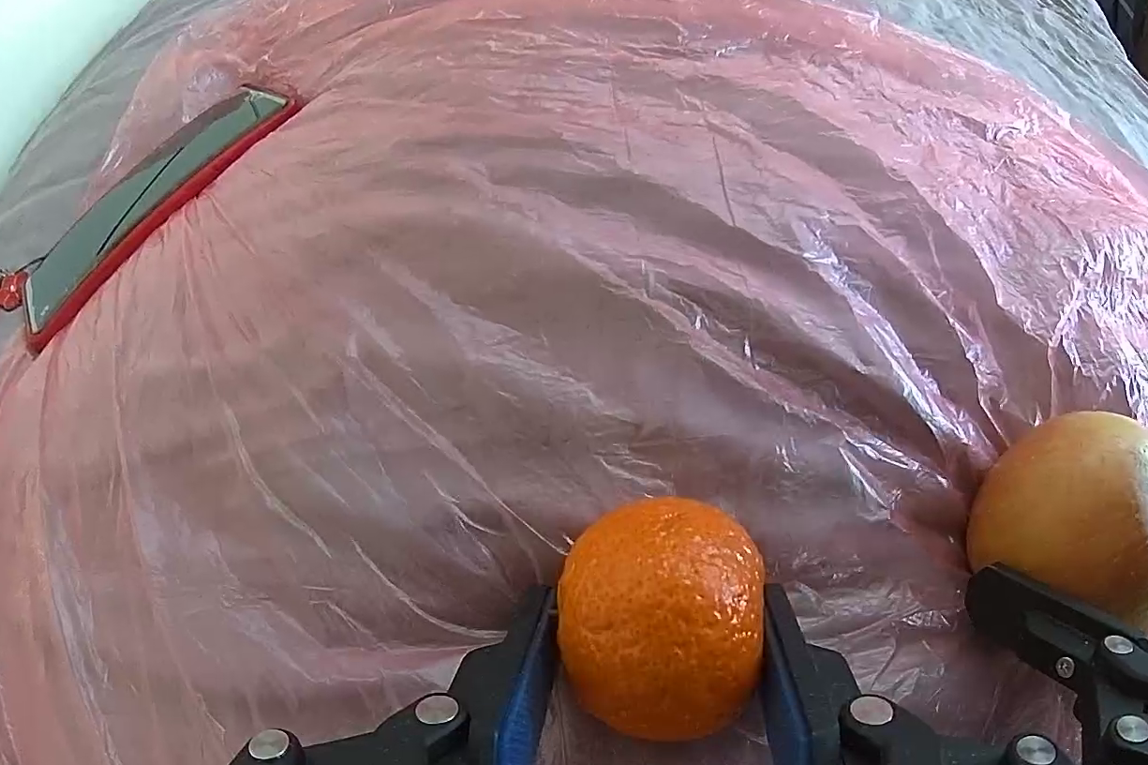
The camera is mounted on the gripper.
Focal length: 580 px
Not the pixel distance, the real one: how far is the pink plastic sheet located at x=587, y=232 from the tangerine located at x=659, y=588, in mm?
About 93 mm.
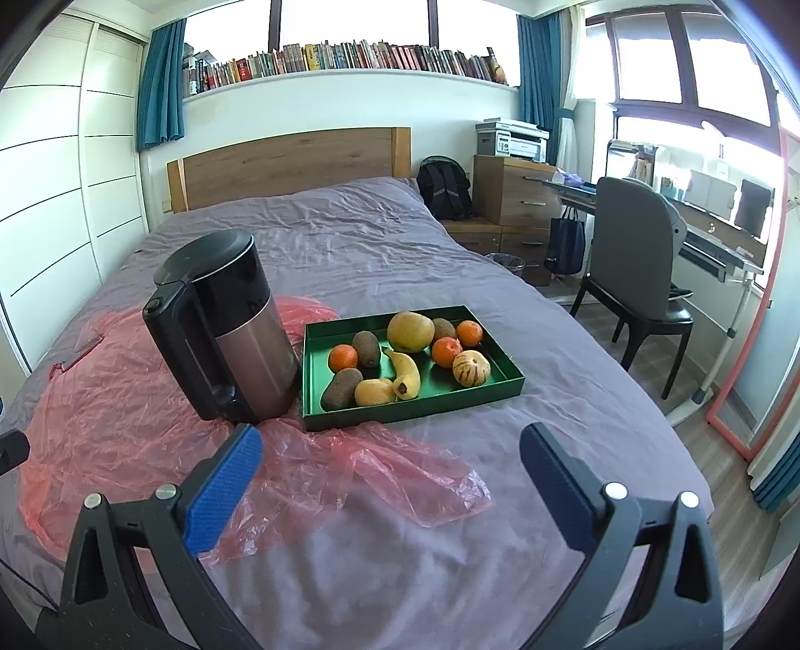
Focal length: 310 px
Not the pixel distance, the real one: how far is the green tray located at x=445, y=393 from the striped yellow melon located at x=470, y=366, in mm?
About 58 mm.
